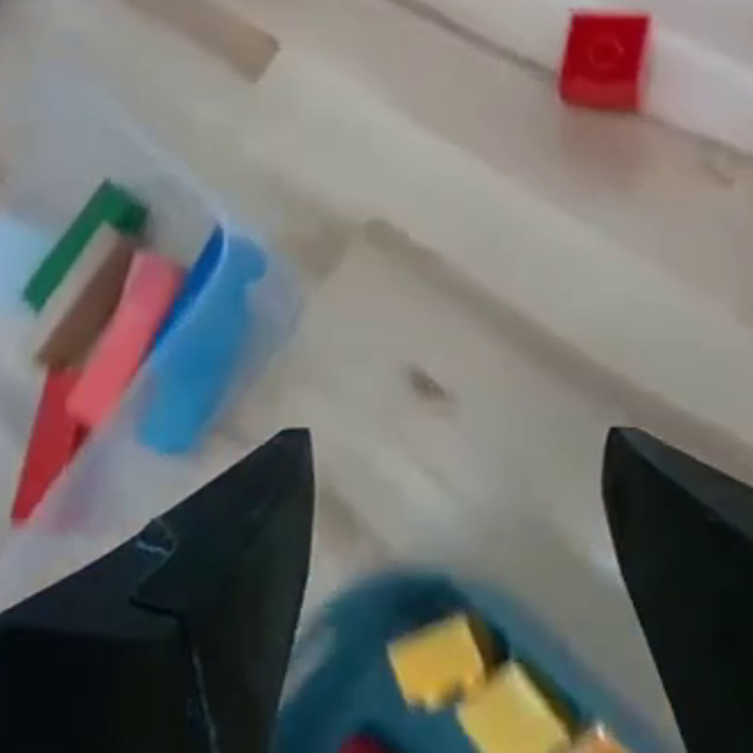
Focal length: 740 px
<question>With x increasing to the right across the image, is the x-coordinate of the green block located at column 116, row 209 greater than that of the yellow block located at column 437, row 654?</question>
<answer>No.</answer>
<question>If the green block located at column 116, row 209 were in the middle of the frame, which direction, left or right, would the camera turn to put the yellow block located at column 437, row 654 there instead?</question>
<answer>Right.</answer>
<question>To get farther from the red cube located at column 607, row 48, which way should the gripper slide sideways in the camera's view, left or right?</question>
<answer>Left.</answer>
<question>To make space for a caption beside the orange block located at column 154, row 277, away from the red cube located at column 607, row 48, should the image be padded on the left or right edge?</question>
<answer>Left.</answer>
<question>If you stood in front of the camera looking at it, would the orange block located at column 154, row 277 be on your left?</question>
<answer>No.</answer>
